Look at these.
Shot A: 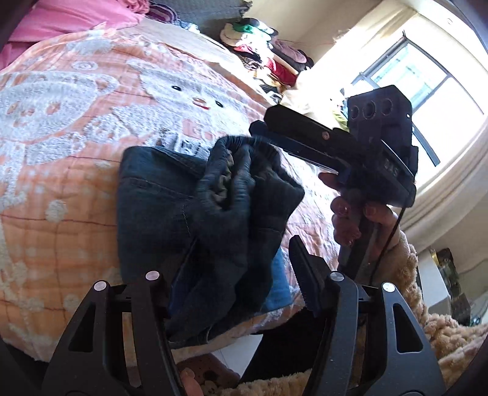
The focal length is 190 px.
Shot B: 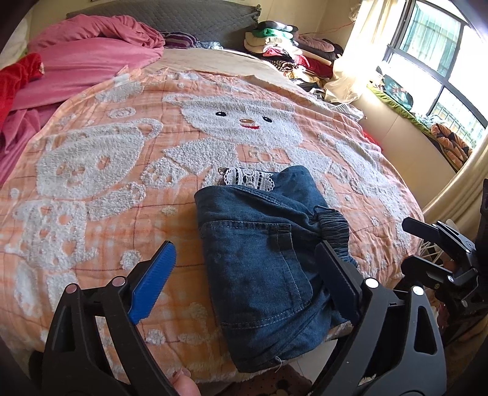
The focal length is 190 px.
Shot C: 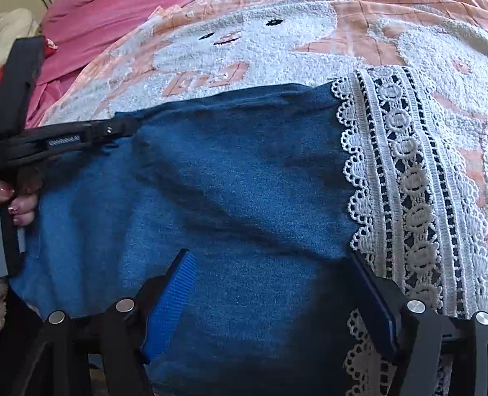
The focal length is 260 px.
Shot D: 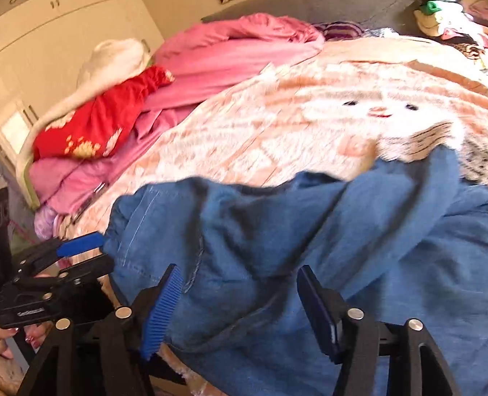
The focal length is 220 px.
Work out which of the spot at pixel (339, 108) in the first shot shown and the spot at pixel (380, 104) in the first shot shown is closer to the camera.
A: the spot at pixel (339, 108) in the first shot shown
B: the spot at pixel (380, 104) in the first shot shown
B
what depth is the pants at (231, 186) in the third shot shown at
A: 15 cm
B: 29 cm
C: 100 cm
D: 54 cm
A
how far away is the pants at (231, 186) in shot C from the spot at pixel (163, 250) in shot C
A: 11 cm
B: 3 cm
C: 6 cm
C
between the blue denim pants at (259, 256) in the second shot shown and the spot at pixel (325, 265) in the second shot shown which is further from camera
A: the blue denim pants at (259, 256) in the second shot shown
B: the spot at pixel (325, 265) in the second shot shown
A
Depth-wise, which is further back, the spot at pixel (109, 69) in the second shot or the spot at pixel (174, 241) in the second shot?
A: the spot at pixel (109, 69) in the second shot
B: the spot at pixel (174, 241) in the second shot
A
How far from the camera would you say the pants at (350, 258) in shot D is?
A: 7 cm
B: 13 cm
B
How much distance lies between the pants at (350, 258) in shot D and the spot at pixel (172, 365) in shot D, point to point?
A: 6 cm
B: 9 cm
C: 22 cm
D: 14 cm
C
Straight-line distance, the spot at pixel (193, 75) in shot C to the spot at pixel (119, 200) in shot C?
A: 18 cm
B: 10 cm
A
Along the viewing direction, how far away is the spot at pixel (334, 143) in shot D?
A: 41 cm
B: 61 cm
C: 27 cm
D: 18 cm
C
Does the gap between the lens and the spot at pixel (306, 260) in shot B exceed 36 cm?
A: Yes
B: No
B
